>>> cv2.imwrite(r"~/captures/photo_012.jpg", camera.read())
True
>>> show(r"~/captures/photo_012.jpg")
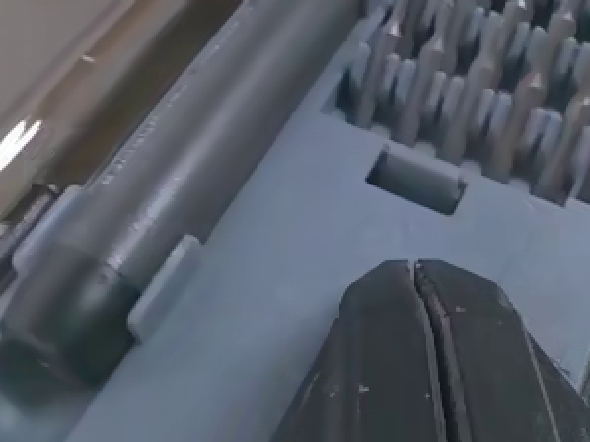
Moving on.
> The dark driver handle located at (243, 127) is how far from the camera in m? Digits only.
0.119
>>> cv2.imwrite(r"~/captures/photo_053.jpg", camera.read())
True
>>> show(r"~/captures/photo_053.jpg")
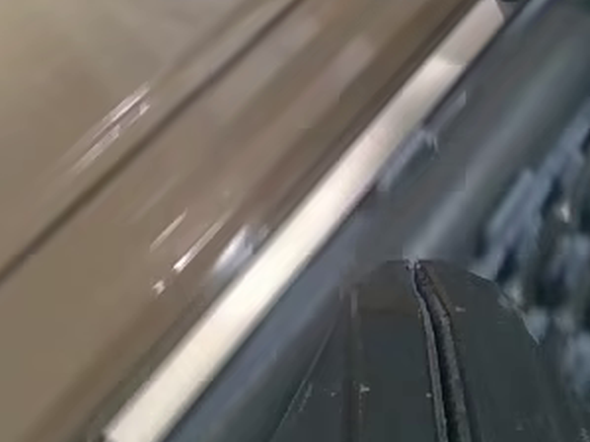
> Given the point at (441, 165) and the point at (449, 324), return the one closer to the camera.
point at (449, 324)
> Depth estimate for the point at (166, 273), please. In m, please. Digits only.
0.156
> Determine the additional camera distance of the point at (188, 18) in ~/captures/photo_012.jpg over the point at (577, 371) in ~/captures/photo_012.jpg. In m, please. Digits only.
0.042
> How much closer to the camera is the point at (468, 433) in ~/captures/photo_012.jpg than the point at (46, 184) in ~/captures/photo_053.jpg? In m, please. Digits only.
0.082
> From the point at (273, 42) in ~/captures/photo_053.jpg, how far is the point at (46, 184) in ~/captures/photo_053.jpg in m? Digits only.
0.060
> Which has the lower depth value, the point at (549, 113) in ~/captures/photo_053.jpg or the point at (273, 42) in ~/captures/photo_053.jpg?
point at (549, 113) in ~/captures/photo_053.jpg
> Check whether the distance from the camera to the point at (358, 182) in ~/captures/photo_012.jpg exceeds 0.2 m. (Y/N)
N
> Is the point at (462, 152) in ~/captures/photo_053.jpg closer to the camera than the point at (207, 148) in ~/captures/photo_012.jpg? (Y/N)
N
